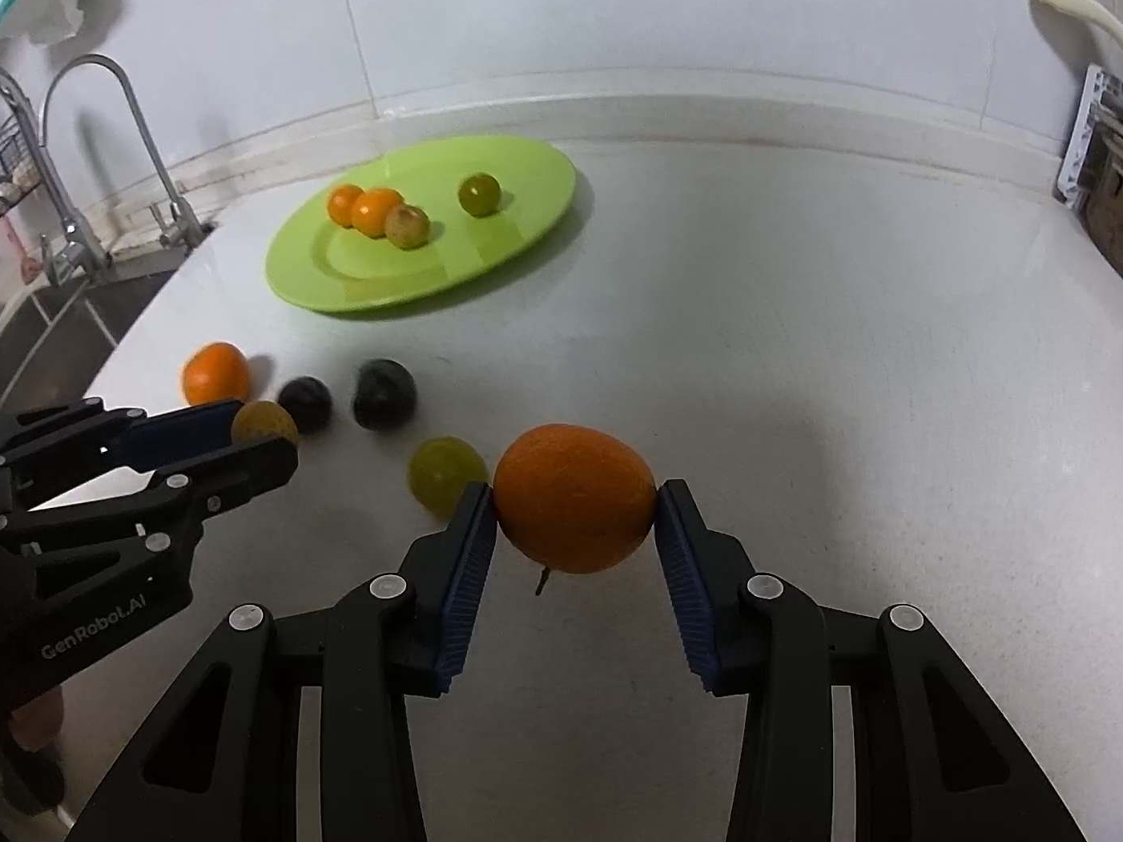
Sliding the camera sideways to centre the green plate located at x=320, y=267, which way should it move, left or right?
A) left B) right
A)
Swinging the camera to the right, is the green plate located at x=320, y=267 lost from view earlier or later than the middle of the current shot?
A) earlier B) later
A)
